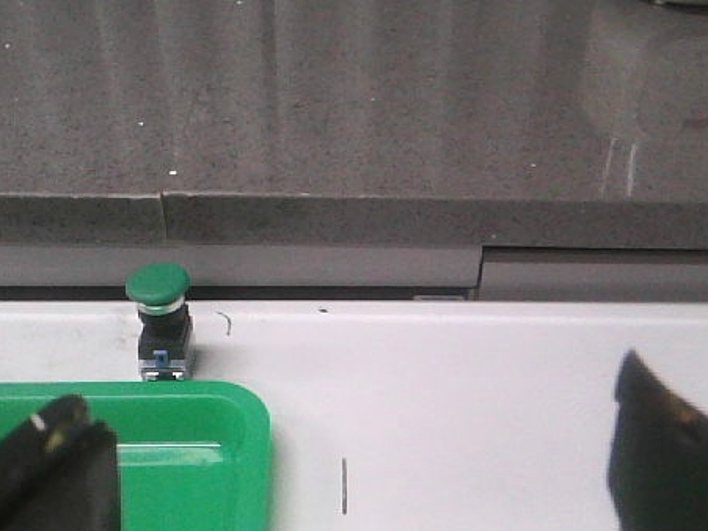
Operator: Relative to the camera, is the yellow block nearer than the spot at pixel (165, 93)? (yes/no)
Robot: Not in frame.
Operator: What's the distance from my viewpoint to the spot at pixel (160, 495), in metres?
Robot: About 0.433 metres.
Operator: How much distance lies between the spot at pixel (391, 365) and the green button located at (160, 319), point to point, in metres?
Robot: About 0.157 metres.
